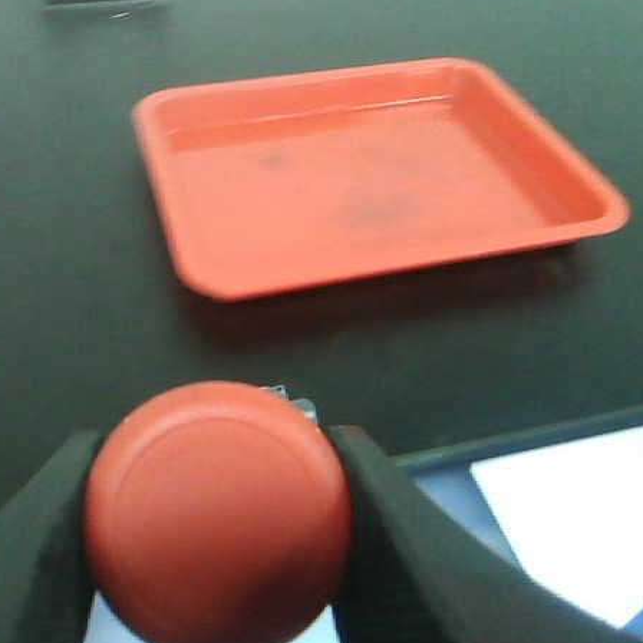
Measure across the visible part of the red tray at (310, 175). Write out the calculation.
Real span ≈ 33.2 cm
Edge pixels: (158, 202), (556, 133)
Span in pixels = √((556 - 158)² + (202 - 133)²) = 404 px
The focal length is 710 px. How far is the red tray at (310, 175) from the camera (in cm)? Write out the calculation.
Depth = focal length × real span / span in pixels = 710 × 33.2 / 404 = 58.3 cm
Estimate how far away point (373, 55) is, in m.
0.757
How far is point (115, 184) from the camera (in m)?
0.591
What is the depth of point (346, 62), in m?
0.743
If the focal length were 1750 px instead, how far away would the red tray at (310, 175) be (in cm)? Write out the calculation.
Depth = focal length × real span / span in pixels = 1750 × 33.2 / 404 = 143.8 cm
